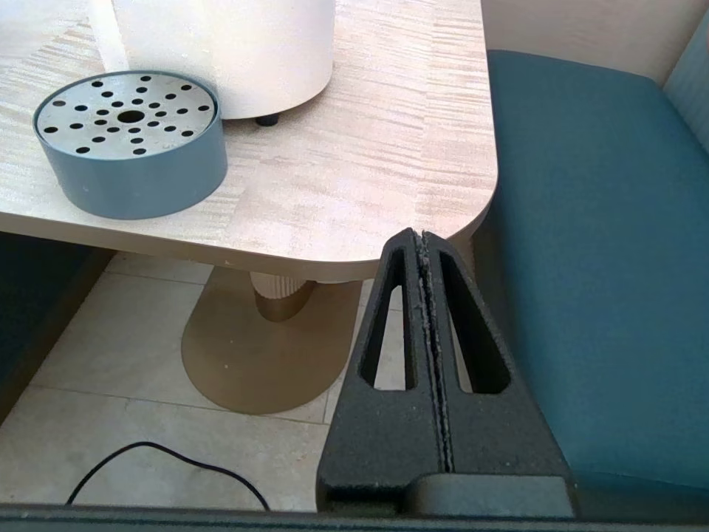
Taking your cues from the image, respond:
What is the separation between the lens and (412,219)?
35.3cm

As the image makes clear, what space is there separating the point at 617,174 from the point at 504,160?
0.233m

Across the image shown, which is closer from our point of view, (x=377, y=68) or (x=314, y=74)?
(x=314, y=74)

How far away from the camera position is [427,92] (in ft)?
1.621

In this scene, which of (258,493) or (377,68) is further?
(258,493)

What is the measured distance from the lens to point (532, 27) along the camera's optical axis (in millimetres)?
1300

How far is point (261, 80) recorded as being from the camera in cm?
38.8

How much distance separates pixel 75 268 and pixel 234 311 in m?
0.360

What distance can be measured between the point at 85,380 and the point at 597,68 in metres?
1.506

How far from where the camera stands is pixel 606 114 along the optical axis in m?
1.122

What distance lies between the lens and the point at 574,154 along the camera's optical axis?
0.993m

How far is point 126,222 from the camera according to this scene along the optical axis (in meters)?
0.330

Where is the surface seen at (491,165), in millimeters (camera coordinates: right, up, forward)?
(121, 88, 413)

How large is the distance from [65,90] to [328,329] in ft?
2.797

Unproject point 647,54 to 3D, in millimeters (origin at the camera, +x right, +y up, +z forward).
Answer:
(832, 602, 1306)

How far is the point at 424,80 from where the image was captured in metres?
0.511

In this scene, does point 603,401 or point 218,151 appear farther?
point 603,401
